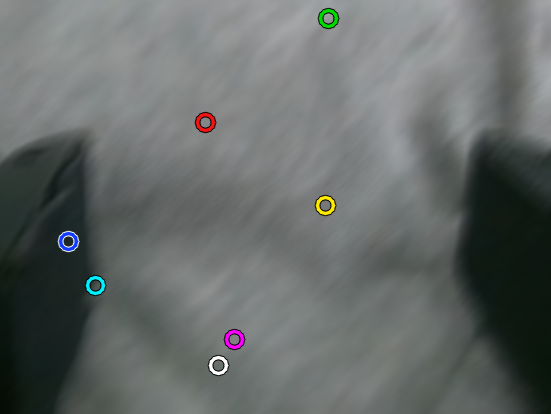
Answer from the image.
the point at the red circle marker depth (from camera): 0.109 m
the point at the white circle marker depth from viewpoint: 0.097 m
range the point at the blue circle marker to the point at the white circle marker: 0.027 m
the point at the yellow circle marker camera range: 0.108 m
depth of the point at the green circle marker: 0.124 m
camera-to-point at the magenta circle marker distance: 0.098 m
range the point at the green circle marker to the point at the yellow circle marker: 0.036 m
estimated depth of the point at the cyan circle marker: 0.100 m
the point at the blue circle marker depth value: 0.084 m
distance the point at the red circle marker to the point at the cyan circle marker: 0.029 m
